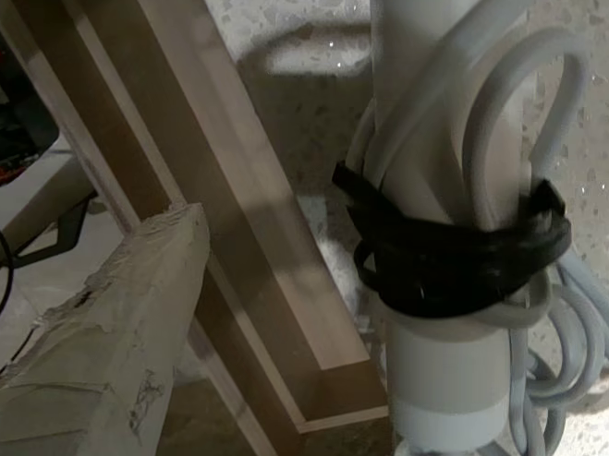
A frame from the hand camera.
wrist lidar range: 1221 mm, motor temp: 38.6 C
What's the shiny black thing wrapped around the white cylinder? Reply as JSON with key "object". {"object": "black strap or tape"}
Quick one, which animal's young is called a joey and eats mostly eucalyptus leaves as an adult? That's the koala.
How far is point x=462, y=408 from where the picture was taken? Approx. 150mm
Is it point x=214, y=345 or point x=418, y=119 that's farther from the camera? Point x=214, y=345
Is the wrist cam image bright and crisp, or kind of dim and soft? Dim and a bit soft
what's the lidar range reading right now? 1221 mm
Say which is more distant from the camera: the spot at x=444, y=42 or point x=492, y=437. Point x=492, y=437
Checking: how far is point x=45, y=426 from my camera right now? Approx. 75mm
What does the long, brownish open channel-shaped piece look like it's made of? Wood or wood-like board
